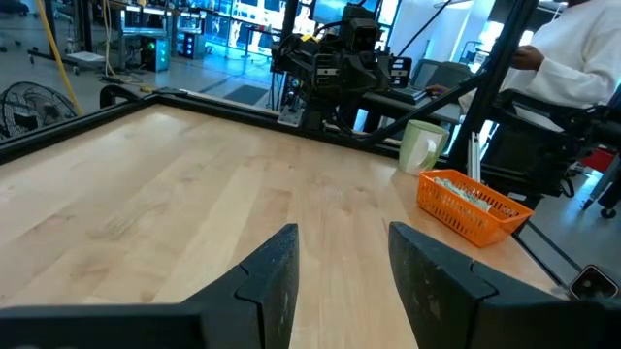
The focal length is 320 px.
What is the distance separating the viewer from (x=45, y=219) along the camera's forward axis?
31.3cm

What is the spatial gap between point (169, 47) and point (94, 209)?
464.7 centimetres

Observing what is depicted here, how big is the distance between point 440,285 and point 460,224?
450mm

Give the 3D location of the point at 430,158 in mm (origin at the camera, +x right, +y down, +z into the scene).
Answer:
(244, -40, 652)

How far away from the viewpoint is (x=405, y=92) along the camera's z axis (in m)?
1.215

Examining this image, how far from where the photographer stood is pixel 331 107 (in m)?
0.740

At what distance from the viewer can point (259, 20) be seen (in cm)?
389.8

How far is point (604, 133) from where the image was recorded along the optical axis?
0.714 m

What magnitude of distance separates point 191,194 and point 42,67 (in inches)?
181.55

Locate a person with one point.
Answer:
(572, 58)

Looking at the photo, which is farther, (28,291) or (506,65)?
(506,65)

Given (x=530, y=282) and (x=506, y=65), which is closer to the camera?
(x=530, y=282)

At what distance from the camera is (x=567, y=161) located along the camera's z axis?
743 millimetres

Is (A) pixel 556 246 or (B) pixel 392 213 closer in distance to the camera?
(B) pixel 392 213

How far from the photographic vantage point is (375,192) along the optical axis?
558 mm

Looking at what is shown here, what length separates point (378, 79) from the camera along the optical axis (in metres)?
0.526

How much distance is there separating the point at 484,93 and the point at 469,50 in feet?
8.775

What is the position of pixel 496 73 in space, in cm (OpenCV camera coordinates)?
(39.6, -22.6, 67.3)
